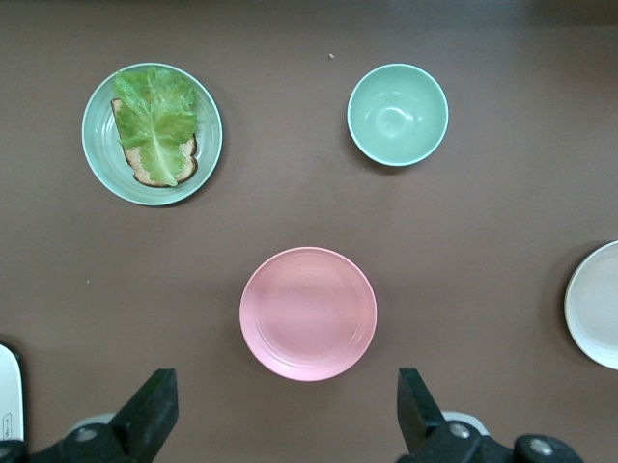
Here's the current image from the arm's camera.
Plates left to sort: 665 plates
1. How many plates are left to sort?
There are 665 plates left to sort.
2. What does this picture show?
It shows a brown surface seen from above with a few pastel and white dishes, one of them holding lettuce on bread, and dark gripper parts at the bottom.
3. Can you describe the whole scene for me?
Several dishes are spread out on a plain brown surface, including a pink plate, a green bowl and a green plate holding bread topped with lettuce. A white dish is partly cut off at the right edge. Dark gripper parts reach in from the bottom, and part of a white object shows at the lower left.
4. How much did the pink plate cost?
The photo doesn't show what the pink plate cost, so I can't tell.
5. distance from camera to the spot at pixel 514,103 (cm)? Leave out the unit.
54.4
